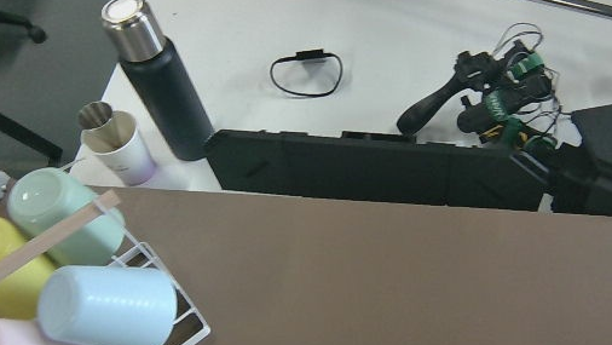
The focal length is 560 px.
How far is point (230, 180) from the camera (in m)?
0.72
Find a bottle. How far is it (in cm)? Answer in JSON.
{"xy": [151, 63], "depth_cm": 68.2}
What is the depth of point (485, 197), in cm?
66.5
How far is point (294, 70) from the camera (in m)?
0.91
